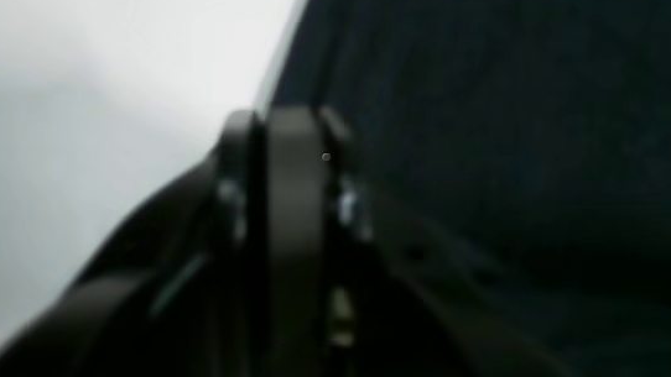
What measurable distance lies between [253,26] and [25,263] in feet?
0.30

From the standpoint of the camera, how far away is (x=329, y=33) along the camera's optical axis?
19.9 cm

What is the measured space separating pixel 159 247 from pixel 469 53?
14.2cm

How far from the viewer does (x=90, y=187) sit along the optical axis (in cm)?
17.9

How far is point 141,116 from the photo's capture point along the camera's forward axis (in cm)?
18.6

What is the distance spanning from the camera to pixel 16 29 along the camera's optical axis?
0.19 meters

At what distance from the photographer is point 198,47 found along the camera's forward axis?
0.637 ft

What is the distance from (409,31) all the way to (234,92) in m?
0.06

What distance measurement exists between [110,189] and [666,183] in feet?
0.51

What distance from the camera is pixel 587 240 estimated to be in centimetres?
18.9

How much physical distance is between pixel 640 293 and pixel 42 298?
0.514 feet

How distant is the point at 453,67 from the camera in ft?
0.65

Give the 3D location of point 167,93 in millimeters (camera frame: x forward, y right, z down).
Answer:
(189, -49, -27)

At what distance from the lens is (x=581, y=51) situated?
205 millimetres

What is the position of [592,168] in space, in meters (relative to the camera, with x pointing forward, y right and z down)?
(0.195, 0.071, -0.006)

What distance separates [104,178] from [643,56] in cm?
16.1

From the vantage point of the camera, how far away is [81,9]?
7.69 inches

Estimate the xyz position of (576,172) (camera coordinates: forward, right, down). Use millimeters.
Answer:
(194, 66, -5)
